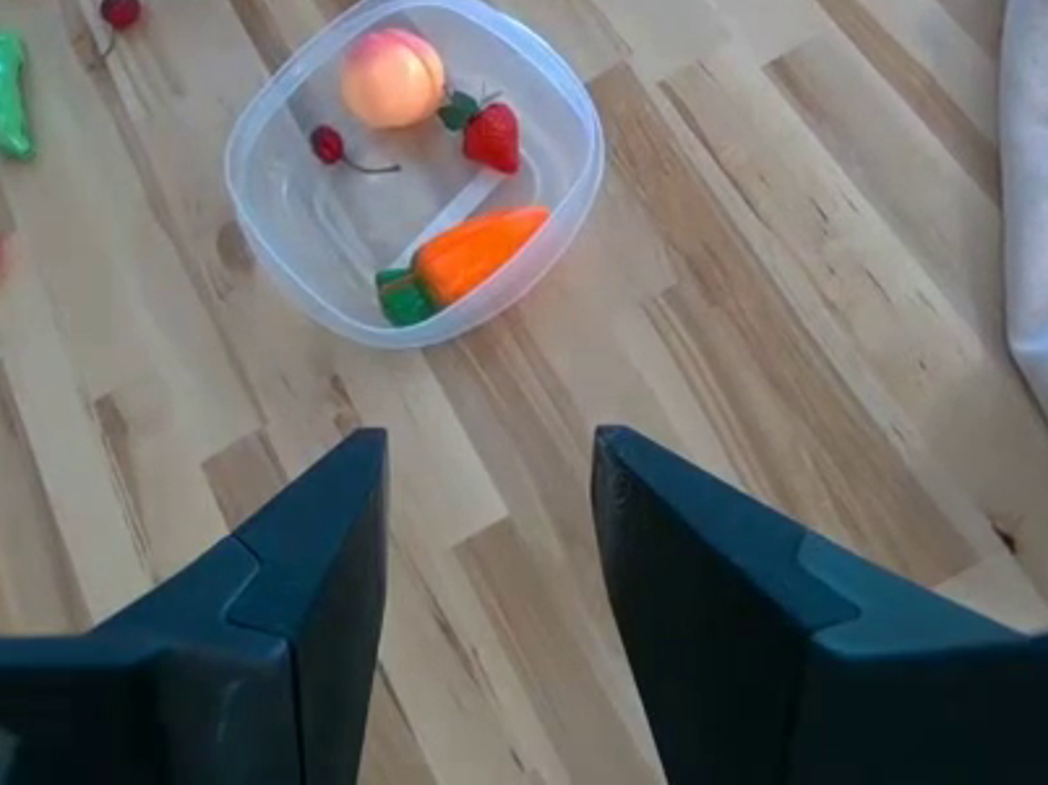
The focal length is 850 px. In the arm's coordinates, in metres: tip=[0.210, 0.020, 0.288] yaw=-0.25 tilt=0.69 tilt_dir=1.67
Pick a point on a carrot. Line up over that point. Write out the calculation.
Carrot: at (480, 249)
Going straight down, the gripper lands at: (620, 540)
Gap right in the image ≈ -0.057 m
Gap up in the image ≈ 0.138 m
Image right, in the arm's axes = (cos(yaw), sin(yaw)) = (cos(-0.25), sin(-0.25)) = (0.969, -0.247)
Image up, in the arm's axes = (-sin(yaw), cos(yaw)) = (0.247, 0.969)
Move = gap right × image right + gap up × image up = -0.057 × (0.969, -0.247) + 0.138 × (0.247, 0.969) = (-0.021, 0.148) m
Goal = tip + move = (0.210, 0.020) + (-0.021, 0.148) = (0.189, 0.168) m
Distance to move = √((-0.021)² + 0.148²) = 0.149 m
Lined up before the move (within 0.02 m)? 0.149 ≥ 0.02, so no
